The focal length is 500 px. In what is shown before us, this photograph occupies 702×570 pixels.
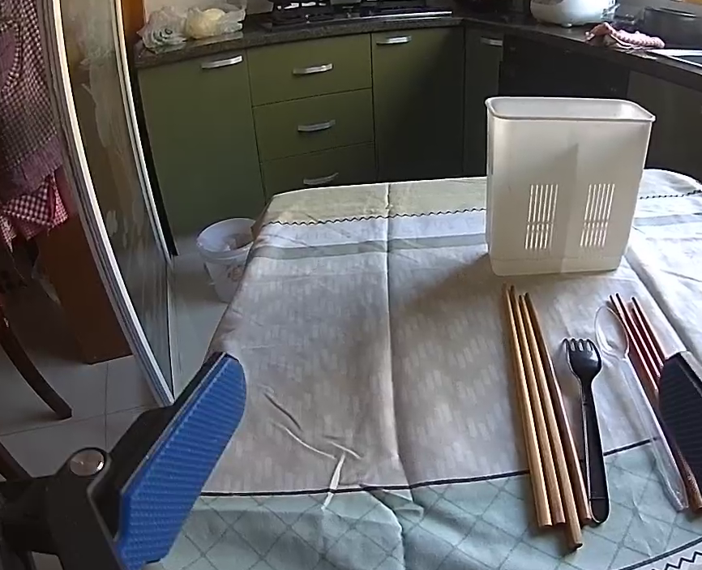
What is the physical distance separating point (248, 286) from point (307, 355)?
11.6 centimetres

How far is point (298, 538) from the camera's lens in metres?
0.264

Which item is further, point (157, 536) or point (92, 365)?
point (92, 365)

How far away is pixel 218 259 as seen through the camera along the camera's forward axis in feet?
5.146

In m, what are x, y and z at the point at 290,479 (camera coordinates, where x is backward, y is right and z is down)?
(-0.302, -0.042, 0.124)

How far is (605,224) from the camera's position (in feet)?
1.327

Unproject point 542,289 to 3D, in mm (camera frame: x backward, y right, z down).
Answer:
(-427, 171, 7)

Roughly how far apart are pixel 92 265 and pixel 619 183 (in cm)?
132.5

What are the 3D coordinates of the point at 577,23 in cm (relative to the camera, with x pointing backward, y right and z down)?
(-140.7, 75.2, -89.3)

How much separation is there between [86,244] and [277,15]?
1190mm

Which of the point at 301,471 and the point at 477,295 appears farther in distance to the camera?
the point at 477,295

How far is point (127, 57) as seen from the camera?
1490 mm

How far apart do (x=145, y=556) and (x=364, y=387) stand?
0.289 meters

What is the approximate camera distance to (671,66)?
915mm

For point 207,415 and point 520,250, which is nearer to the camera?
point 207,415

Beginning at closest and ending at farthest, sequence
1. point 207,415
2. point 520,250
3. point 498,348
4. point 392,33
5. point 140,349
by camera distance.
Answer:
point 207,415 < point 498,348 < point 520,250 < point 140,349 < point 392,33

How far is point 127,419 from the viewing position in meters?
1.265

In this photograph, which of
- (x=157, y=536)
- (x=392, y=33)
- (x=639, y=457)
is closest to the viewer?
(x=157, y=536)

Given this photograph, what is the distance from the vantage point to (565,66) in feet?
4.191

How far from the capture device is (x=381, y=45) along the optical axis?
67.06 inches

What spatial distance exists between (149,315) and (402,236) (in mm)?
924

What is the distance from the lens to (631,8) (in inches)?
55.47

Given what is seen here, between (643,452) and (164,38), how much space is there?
1.915m
